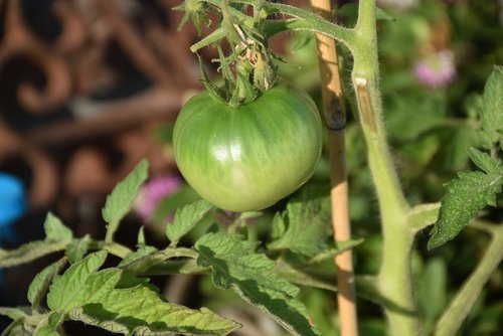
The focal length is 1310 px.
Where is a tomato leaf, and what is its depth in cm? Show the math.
Location: (124, 197)
Edge pixels: (107, 236), (146, 160)
Span in pixels = sqrt((146 - 107)^2 + (236 - 160)^2) = 85 px
True span: about 4.0 cm
Depth = focal length * true span / span in pixels = 1310 * 4.0 / 85 = 61.6 cm
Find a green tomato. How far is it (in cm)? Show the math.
Location: (248, 147)
Edge pixels: (176, 161), (321, 134)
Span in pixels = sqrt((321 - 176)^2 + (161 - 134)^2) = 147 px
True span: about 6.1 cm
Depth = focal length * true span / span in pixels = 1310 * 6.1 / 147 = 54.4 cm
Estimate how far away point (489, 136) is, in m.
0.595
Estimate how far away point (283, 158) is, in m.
0.542
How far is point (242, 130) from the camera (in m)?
0.541
